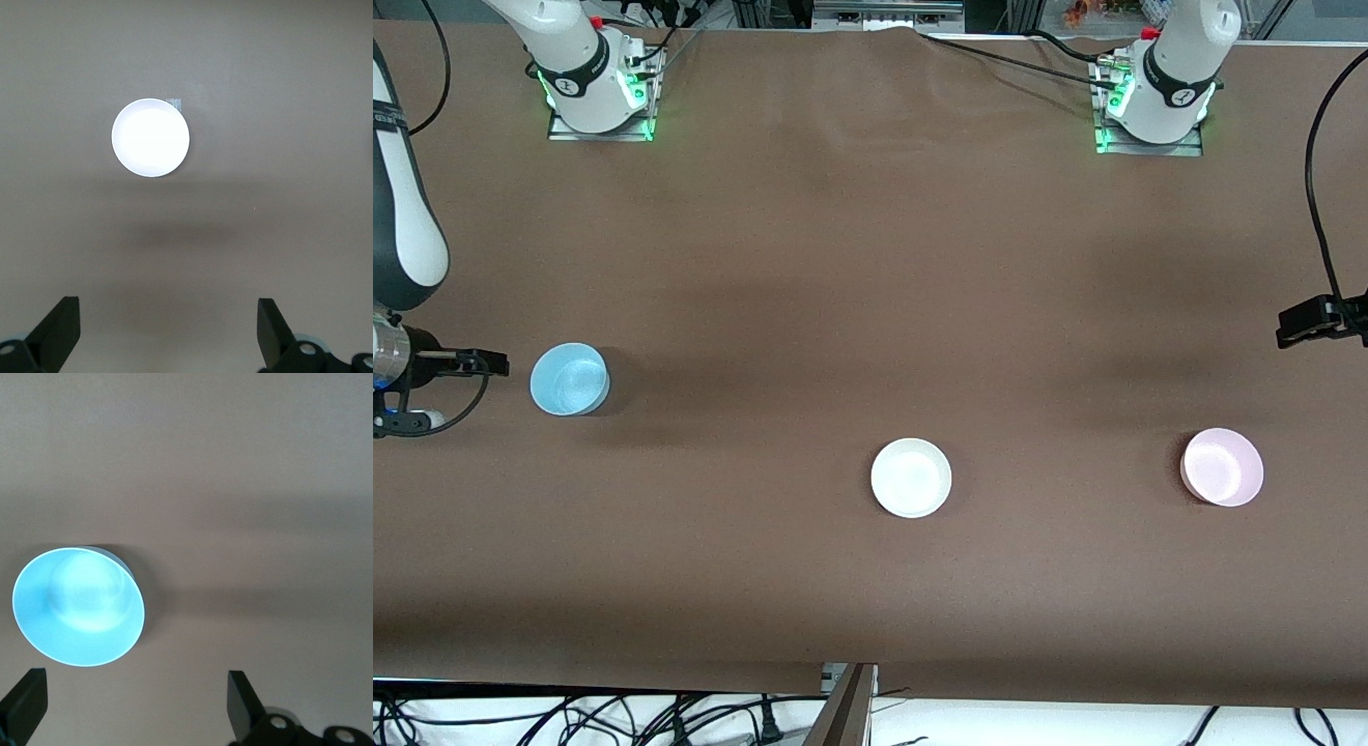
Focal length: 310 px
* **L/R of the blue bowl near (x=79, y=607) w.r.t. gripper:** Left
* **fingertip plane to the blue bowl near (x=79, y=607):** 15.7 cm
